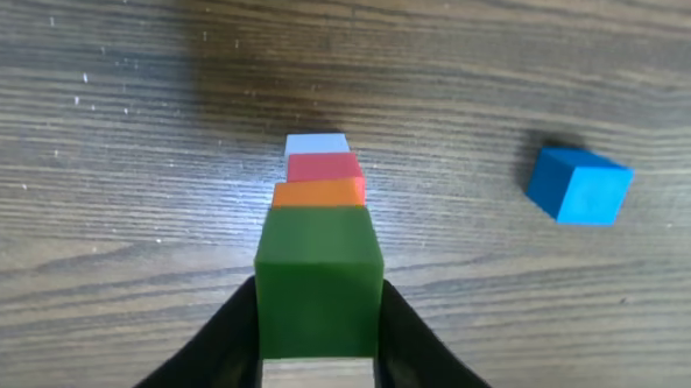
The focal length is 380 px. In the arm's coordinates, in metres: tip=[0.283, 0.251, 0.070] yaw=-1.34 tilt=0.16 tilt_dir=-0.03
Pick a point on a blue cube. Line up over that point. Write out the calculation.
Blue cube: pixel (580, 185)
Going straight down, the gripper lands at: (317, 299)
Error right in the picture ≈ 0.112 m
Error up in the picture ≈ 0.009 m
Picture right, in the arm's axes = (cos(yaw), sin(yaw)) = (cos(-1.34), sin(-1.34)) = (0.229, -0.973)
Picture up, in the arm's axes = (-sin(yaw), cos(yaw)) = (0.973, 0.229)
Move = error right × picture right + error up × picture up = 0.112 × (0.229, -0.973) + 0.009 × (0.973, 0.229) = (0.034, -0.107) m
Target = tip + move = (0.283, 0.251) + (0.034, -0.107) = (0.317, 0.144) m
Distance to move = √(0.034² + (-0.107)²) = 0.112 m
Lined up before moving (within 0.02 m)? 0.112 ≥ 0.02, so no
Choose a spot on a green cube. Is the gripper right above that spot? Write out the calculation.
Green cube: pixel (318, 277)
Going straight down, the gripper lands at: (317, 299)
Error right in the picture ≈ 0.000 m
Error up in the picture ≈ 0.016 m
Picture right, in the arm's axes = (cos(yaw), sin(yaw)) = (cos(-1.34), sin(-1.34)) = (0.229, -0.973)
Picture up, in the arm's axes = (-sin(yaw), cos(yaw)) = (0.973, 0.229)
Move = error right × picture right + error up × picture up = 0.000 × (0.229, -0.973) + 0.016 × (0.973, 0.229) = (0.016, 0.004) m
Target = tip + move = (0.283, 0.251) + (0.016, 0.004) = (0.299, 0.255) m
Distance to move = √(0.016² + 0.004²) = 0.016 m
Lined up (within 0.02 m)? 0.016 < 0.02, so yes
